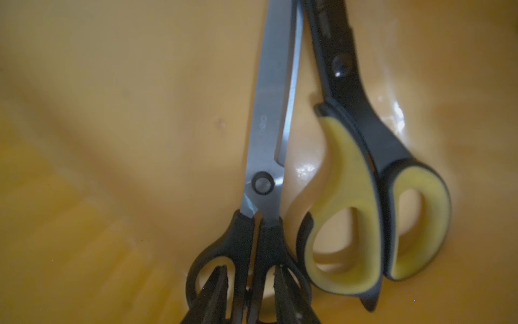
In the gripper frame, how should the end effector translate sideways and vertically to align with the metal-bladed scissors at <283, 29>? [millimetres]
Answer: Go 12 millimetres right and 101 millimetres up.
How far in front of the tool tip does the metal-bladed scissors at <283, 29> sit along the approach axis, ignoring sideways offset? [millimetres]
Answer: Approximately 26 millimetres.
